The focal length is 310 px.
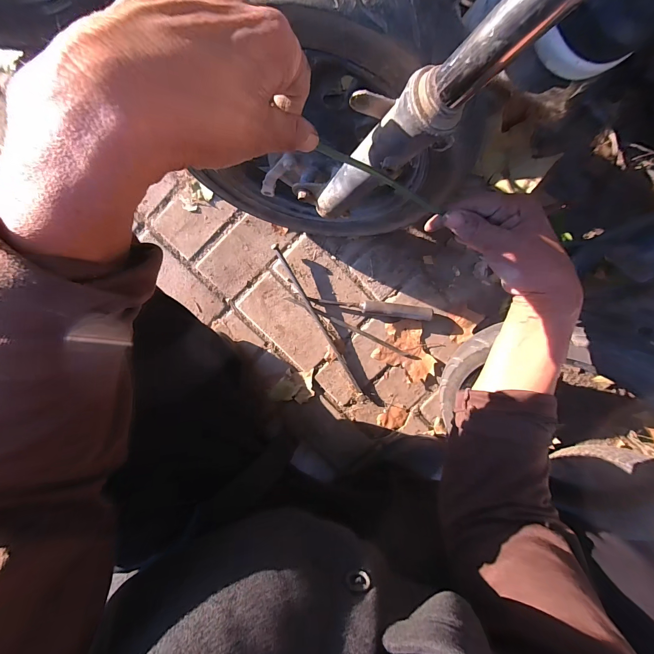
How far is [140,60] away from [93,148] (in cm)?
3.5

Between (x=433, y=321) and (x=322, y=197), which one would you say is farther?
(x=433, y=321)

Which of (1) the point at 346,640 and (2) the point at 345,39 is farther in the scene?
(2) the point at 345,39

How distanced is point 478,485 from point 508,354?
129mm

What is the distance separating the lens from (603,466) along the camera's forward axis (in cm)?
54.6

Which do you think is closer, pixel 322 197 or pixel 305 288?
pixel 322 197

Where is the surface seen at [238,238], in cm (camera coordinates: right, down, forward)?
(-15.9, -15.9, 55.6)

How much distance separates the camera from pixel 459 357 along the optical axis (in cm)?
52.0

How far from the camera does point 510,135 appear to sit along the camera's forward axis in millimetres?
530

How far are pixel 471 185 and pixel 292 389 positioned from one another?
504mm

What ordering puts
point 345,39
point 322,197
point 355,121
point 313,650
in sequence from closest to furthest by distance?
point 313,650 → point 345,39 → point 355,121 → point 322,197

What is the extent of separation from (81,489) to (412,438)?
576 mm

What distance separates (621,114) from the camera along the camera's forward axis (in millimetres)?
559

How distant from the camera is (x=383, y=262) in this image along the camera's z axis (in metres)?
0.578

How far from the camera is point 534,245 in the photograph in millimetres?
271

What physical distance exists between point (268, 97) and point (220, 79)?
0.111 ft

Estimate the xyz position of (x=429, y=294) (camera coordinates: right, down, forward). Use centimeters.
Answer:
(19.6, -6.2, 59.3)

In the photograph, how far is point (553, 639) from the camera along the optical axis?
20.5 cm

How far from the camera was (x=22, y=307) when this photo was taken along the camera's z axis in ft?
0.388

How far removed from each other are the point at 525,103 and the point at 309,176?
0.434 m

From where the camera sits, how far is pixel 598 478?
1.796ft

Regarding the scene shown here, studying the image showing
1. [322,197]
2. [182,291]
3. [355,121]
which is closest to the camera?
[355,121]

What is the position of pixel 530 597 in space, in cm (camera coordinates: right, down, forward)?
(14.7, 19.7, 22.5)
